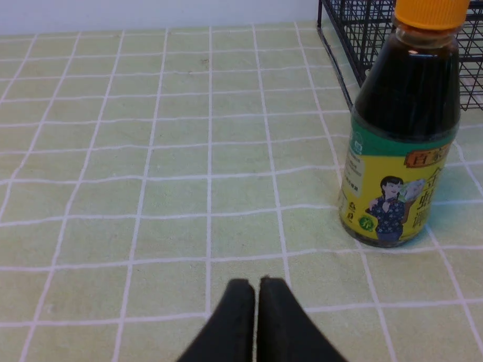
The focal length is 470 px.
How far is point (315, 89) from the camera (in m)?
0.438
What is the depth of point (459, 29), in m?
0.213
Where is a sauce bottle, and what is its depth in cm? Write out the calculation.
Pixel: (401, 136)
Edge pixels: (352, 112), (457, 128)
Span in the image = √((457 - 352)² + (128 - 112)²) = 106 px
Actual span ≈ 5.3 cm
Depth = focal length · actual span / span in the image = 470 · 5.3 / 106 = 23.5 cm
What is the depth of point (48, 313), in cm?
26.9
